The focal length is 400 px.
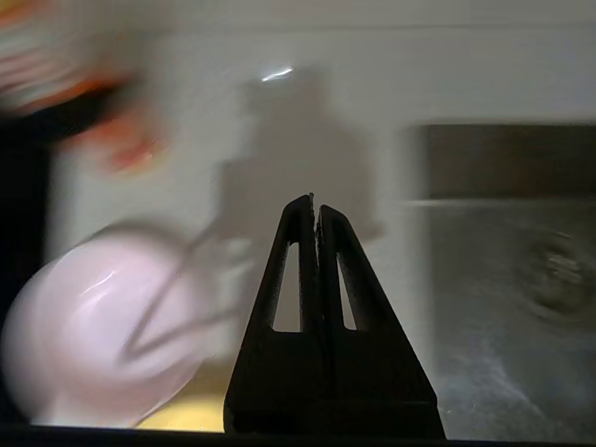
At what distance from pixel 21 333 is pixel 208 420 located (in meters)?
0.156

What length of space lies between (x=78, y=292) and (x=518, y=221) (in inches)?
13.67

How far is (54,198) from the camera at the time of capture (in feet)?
1.031

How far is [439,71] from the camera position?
35.9 cm

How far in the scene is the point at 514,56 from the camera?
367mm

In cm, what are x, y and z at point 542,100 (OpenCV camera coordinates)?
(20.9, -10.5, 36.1)

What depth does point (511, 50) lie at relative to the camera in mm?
368

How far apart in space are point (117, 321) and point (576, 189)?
0.380 meters

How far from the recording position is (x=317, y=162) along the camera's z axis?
335 mm

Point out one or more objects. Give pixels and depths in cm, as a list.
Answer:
- sink (544, 279): 32.5 cm
- pink bowl (103, 323): 30.1 cm

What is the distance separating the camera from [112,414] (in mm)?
286

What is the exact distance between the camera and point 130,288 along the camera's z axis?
305mm

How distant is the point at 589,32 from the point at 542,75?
0.061 metres

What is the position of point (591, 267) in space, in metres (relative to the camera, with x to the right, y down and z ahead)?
(0.227, 0.035, 0.328)

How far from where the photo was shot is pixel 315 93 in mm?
347
